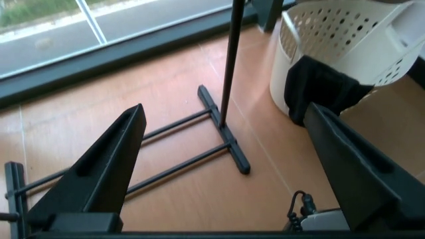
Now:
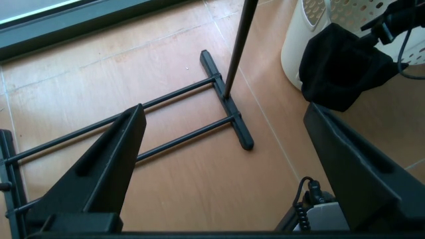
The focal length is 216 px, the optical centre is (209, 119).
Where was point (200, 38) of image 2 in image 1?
[197, 75]
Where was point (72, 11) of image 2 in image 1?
[86, 58]
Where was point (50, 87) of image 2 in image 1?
[61, 123]
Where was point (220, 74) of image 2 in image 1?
[216, 105]
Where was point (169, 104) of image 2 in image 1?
[170, 134]
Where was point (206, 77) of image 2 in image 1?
[203, 108]
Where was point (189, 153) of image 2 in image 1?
[189, 179]
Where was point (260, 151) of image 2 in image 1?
[257, 174]
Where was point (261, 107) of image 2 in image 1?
[255, 133]
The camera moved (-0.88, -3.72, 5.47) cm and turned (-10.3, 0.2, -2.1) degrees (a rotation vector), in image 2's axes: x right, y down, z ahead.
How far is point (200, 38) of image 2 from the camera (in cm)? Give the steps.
Match in image 1: (197, 75)
Lens distortion: small
Without the rotation = (197, 75) rotated by (10.3, -0.2, 2.1) degrees = (198, 32)
Shift in y = 32 − 38 = -6 px, too small to triangulate
Estimated depth ≈ 73.5 cm
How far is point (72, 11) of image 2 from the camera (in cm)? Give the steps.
Match in image 1: (86, 58)
Lens distortion: small
Without the rotation = (86, 58) rotated by (10.3, -0.2, 2.1) degrees = (79, 8)
Shift in x = 79 − 72 = 7 px, too small to triangulate
Estimated depth ≈ 71.2 cm
